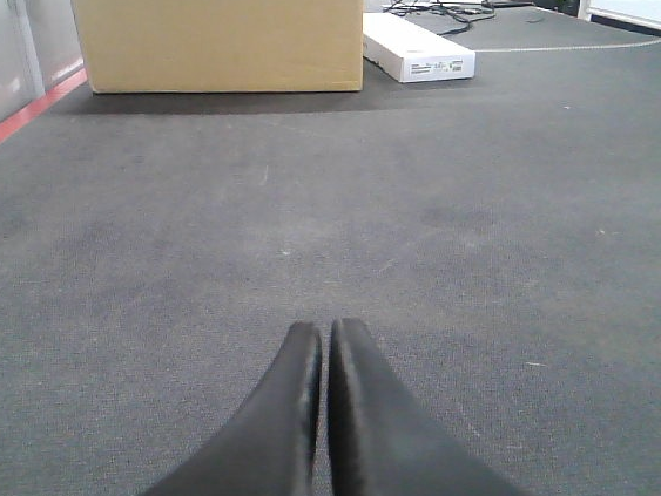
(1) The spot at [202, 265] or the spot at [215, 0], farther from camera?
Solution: spot at [215, 0]
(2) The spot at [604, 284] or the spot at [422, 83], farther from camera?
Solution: spot at [422, 83]
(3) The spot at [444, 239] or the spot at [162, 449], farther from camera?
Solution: spot at [444, 239]
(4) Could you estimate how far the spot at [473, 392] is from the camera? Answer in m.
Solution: 0.345
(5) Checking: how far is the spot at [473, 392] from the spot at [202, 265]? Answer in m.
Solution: 0.238
